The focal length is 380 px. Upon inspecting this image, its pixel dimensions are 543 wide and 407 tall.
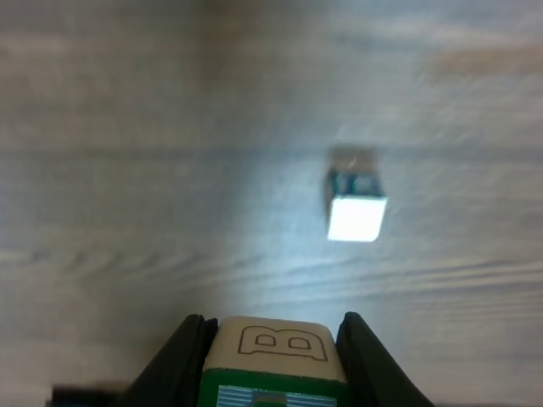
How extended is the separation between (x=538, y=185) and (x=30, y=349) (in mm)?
463

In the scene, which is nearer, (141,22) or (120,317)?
(141,22)

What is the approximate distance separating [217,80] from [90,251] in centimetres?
17.4

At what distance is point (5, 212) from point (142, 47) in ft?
0.567

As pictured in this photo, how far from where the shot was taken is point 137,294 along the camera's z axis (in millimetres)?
318

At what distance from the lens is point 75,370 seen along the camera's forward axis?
38.8 centimetres

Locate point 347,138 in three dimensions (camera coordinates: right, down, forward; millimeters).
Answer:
(46, -40, 229)

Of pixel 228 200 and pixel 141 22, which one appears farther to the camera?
pixel 228 200

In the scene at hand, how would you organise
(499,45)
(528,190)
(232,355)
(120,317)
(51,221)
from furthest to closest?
1. (120,317)
2. (51,221)
3. (528,190)
4. (499,45)
5. (232,355)

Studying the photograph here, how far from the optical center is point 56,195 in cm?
26.3

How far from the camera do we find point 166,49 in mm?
204

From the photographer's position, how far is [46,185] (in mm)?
259

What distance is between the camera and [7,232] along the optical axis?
11.25 inches

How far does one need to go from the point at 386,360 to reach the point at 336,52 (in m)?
0.173

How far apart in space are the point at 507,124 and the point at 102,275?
309mm

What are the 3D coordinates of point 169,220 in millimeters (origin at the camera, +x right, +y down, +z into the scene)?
(-74, 12, 271)

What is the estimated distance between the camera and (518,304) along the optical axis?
0.989 ft

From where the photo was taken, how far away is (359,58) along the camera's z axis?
0.666 feet

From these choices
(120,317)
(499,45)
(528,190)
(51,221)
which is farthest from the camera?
(120,317)

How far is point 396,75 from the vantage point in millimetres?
207

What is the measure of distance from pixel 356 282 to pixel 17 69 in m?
0.270

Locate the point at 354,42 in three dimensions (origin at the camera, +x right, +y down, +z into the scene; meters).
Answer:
(0.044, -0.085, 0.199)

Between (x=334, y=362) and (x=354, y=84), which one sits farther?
(x=354, y=84)
